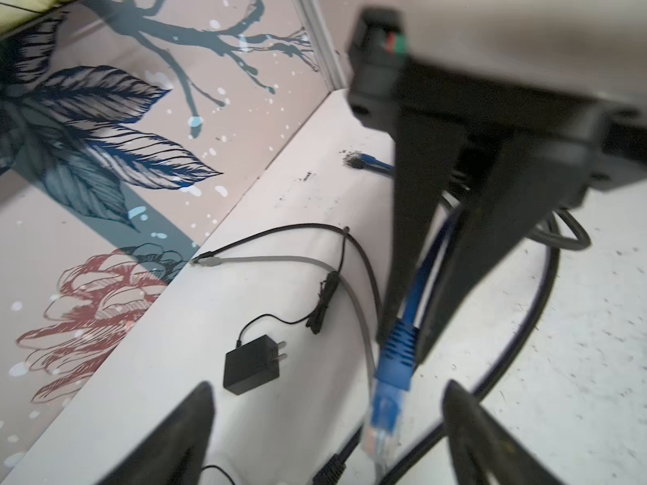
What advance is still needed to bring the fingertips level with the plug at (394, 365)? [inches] Roughly 0.3 inches ahead of the tips.
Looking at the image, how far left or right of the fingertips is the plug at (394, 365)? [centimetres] About 2.6 centimetres to the right, I think.
